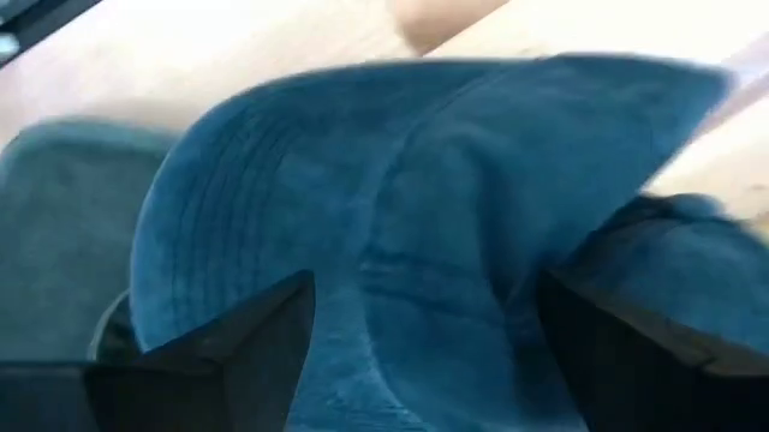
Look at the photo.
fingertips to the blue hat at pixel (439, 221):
0.02 metres.
